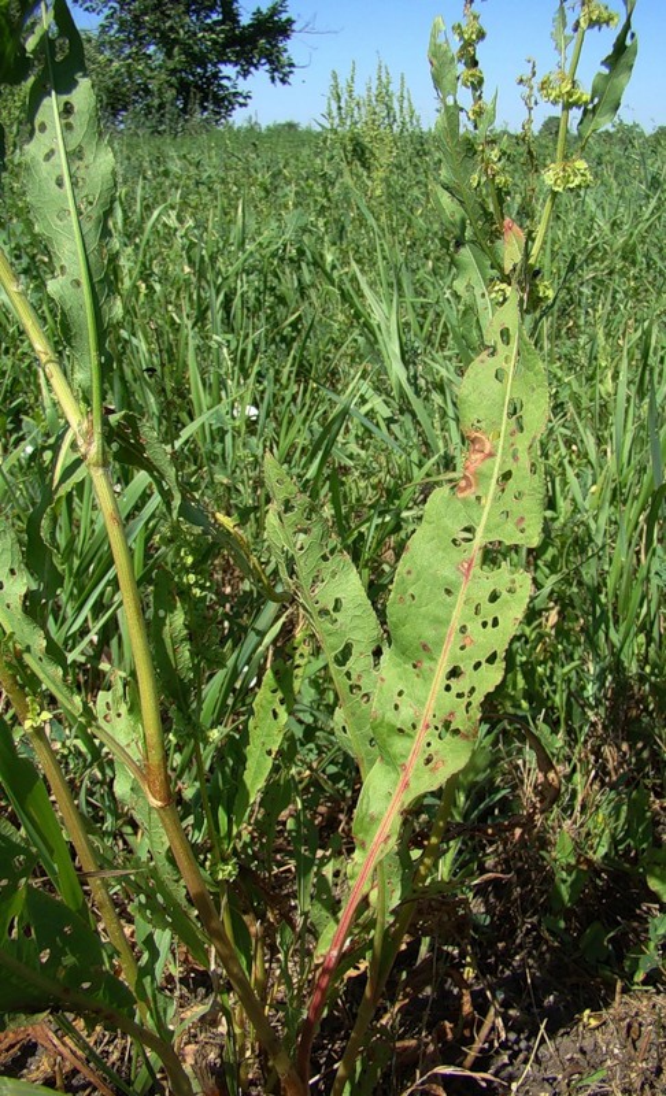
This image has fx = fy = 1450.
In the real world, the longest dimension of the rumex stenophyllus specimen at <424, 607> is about 33 cm.
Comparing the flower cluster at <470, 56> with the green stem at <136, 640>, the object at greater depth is the flower cluster.
